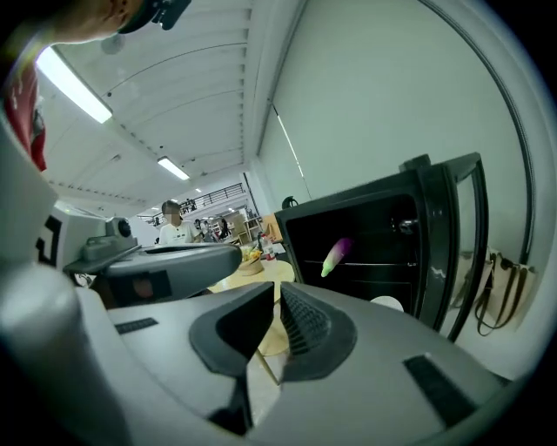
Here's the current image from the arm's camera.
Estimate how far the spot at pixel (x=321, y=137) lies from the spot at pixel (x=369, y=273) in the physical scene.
Around 3.8 feet.
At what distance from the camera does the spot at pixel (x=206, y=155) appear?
Around 9.3 feet.
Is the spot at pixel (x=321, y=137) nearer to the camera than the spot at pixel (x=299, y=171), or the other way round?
The spot at pixel (x=321, y=137).
